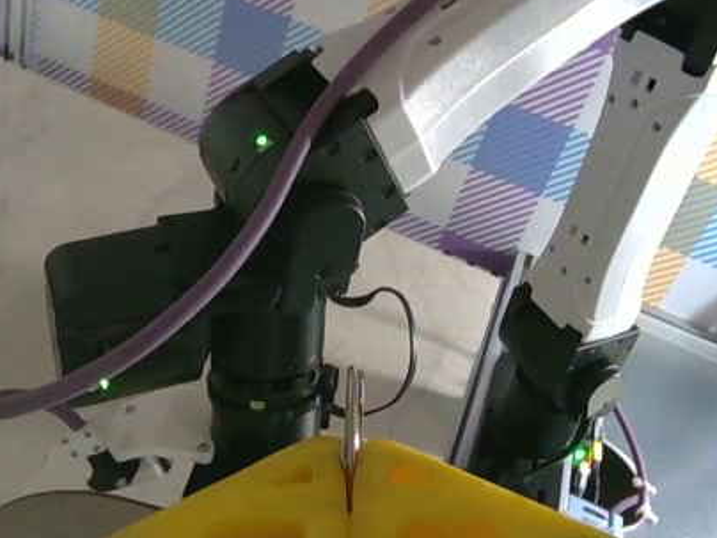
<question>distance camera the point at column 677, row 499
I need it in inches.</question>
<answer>About 22.8 inches</answer>
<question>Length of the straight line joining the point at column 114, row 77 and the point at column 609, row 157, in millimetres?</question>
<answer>About 736 millimetres</answer>
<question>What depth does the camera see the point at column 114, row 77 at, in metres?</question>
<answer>About 0.926 metres</answer>
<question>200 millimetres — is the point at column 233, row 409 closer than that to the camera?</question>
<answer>No</answer>
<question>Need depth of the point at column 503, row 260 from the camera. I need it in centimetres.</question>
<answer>About 86.5 centimetres</answer>
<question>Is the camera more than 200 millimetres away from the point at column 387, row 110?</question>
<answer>Yes</answer>
